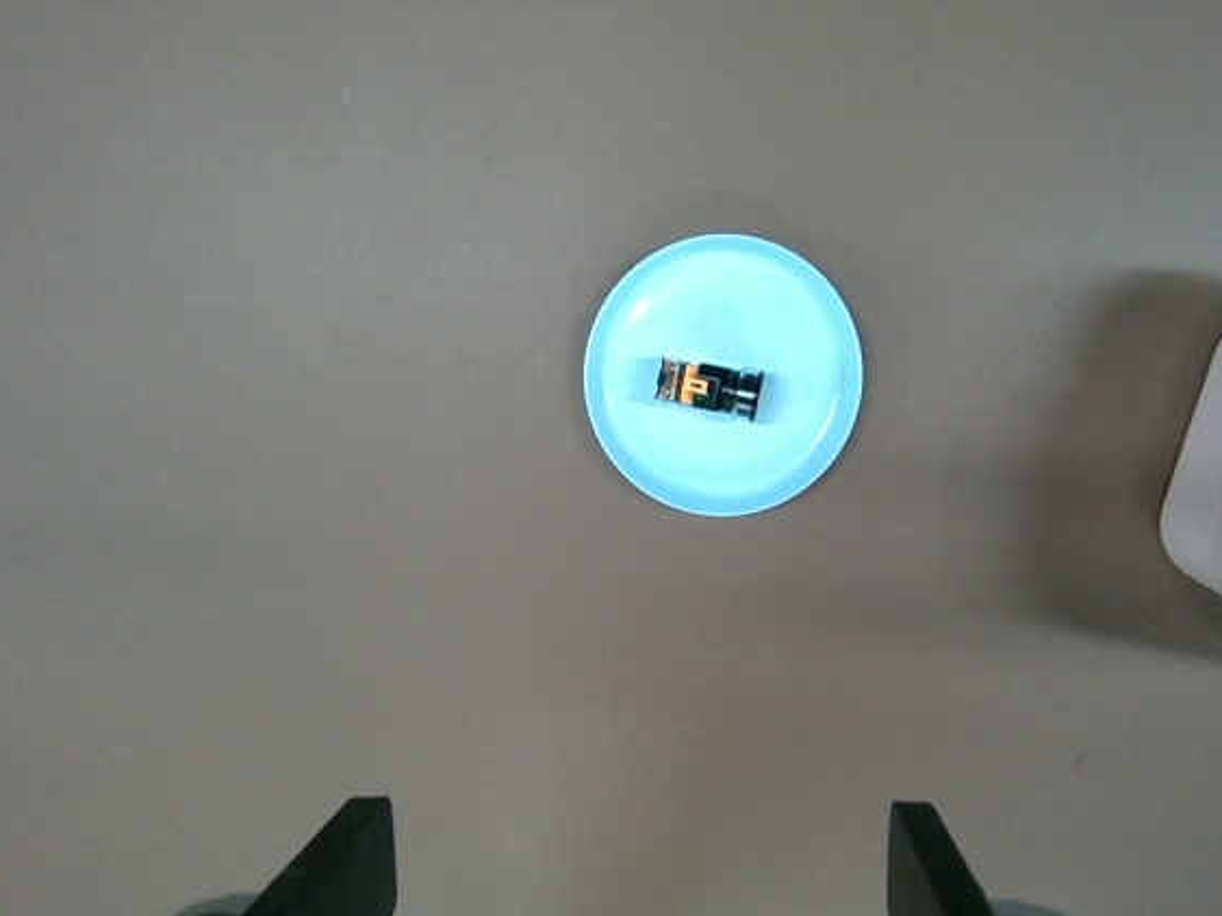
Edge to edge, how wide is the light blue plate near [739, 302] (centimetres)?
about 18.6 cm
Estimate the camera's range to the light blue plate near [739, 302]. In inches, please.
about 22.2 in
